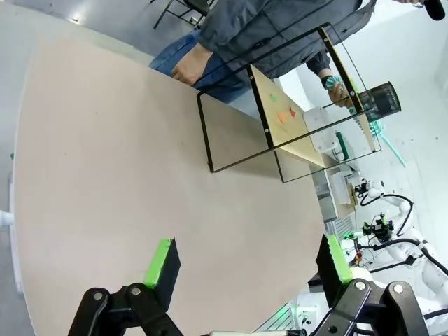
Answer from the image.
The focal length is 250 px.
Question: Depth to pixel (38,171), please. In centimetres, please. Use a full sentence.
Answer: Relative to the camera, pixel (38,171) sits at a depth of 26.5cm.

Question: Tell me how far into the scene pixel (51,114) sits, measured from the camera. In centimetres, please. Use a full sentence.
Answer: The z-distance from the camera to pixel (51,114) is 30.0cm.

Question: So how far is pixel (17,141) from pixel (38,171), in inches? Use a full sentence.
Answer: Between pixel (17,141) and pixel (38,171), the distance is 2.0in.

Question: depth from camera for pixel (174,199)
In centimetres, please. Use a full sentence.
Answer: The range from the camera to pixel (174,199) is 45.0cm.

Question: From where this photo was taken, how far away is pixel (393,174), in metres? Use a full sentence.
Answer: The distance from the camera to pixel (393,174) is 2.910m.

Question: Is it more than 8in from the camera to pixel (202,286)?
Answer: Yep

